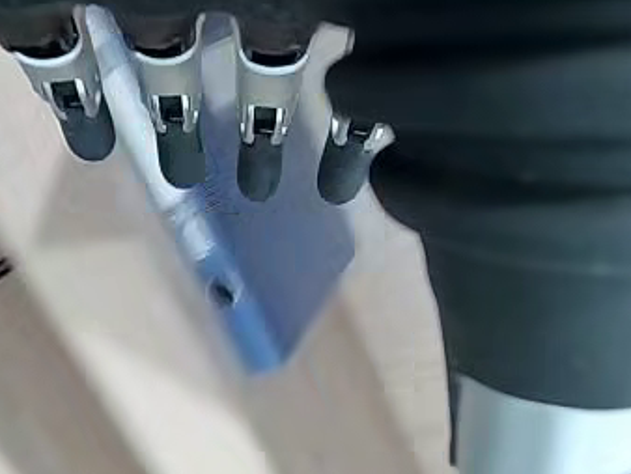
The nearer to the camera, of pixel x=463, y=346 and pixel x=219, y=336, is pixel x=463, y=346.
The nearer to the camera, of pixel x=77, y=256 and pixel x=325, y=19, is pixel x=325, y=19.
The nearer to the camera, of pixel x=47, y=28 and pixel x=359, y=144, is pixel x=47, y=28.
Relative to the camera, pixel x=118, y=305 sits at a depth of 36.7 centimeters.
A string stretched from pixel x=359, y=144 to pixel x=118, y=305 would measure 25.6 centimeters.
